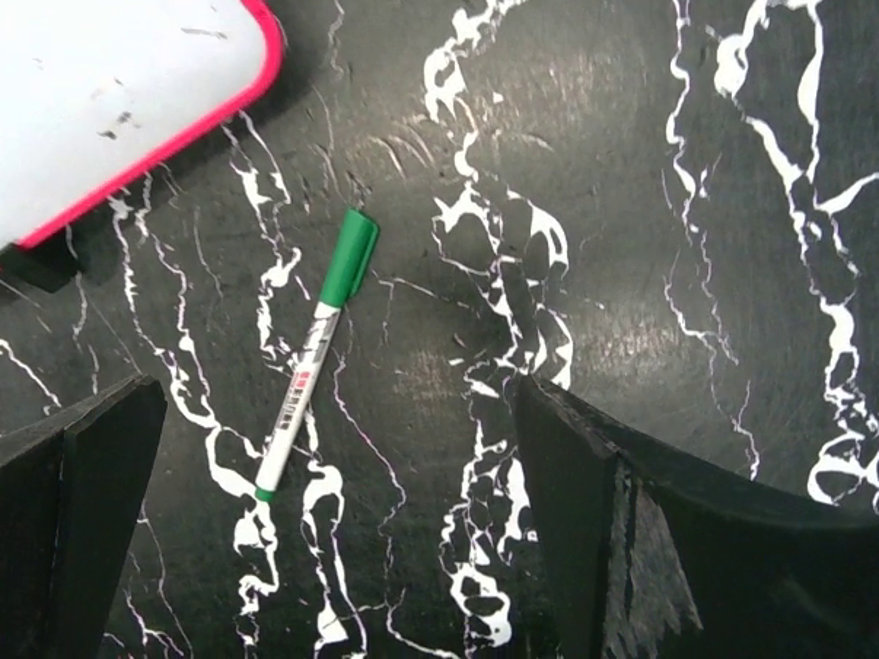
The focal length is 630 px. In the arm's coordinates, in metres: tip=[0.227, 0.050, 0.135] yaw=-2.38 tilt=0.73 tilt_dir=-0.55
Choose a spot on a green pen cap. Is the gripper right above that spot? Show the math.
Green pen cap: at (356, 239)
Spot straight below the gripper: (412, 306)
Gap right in the picture ≈ -0.023 m
Gap up in the picture ≈ 0.028 m
Picture right, in the arm's axes = (cos(yaw), sin(yaw)) = (cos(-2.38), sin(-2.38)) = (-0.724, -0.690)
Picture up, in the arm's axes = (-sin(yaw), cos(yaw)) = (0.690, -0.724)
Move = gap right · picture right + gap up · picture up = -0.023 · (-0.724, -0.690) + 0.028 · (0.690, -0.724) = (0.036, -0.004) m
Target = tip + move = (0.227, 0.050) + (0.036, -0.004) = (0.263, 0.046) m
Length of the move = √(0.036² + (-0.004)²) = 0.036 m
Lined up (within 0.02 m)? 0.036 ≥ 0.02, so no
